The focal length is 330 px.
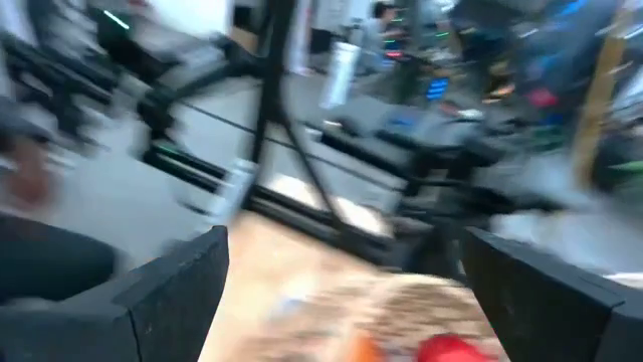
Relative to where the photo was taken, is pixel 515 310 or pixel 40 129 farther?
pixel 40 129

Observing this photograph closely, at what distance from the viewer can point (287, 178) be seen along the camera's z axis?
2.573 ft

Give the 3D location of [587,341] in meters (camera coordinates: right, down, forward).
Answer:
(0.052, 0.031, 0.063)

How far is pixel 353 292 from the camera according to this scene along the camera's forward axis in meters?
0.256

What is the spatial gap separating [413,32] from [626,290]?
13.294ft

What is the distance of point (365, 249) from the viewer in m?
0.608

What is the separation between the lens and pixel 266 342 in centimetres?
24.1

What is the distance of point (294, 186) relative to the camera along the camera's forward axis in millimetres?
762

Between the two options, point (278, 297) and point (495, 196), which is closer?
point (495, 196)

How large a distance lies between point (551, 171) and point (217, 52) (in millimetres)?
978

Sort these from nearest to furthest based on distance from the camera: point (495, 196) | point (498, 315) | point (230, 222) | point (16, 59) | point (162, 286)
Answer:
point (162, 286) → point (498, 315) → point (495, 196) → point (16, 59) → point (230, 222)

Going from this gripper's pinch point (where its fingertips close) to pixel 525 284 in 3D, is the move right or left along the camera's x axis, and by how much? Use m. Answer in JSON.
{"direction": "right", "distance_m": 0.039}

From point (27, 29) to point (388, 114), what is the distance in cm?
98.3

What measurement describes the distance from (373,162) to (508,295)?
0.842m

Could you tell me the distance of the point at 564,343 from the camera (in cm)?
6.8

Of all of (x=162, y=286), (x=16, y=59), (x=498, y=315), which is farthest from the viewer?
(x=16, y=59)

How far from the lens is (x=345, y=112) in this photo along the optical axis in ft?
3.600

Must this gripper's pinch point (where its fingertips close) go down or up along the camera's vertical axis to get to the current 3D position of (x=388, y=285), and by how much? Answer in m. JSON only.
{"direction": "down", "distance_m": 0.060}

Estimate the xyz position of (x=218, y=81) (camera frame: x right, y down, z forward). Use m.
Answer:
(-0.228, -0.226, 0.725)

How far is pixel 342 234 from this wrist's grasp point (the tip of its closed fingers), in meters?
0.504

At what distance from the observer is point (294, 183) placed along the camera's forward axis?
0.771 metres

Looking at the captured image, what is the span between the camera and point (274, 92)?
1.759ft

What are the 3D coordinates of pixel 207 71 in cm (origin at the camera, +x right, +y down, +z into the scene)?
(-24.6, -24.2, 70.6)

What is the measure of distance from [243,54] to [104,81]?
339 millimetres

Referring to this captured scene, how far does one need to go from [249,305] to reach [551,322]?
45.1 cm

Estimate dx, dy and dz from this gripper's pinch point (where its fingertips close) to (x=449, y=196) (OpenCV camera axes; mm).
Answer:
(149, -2, 292)

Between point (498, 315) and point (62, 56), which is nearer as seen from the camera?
point (498, 315)
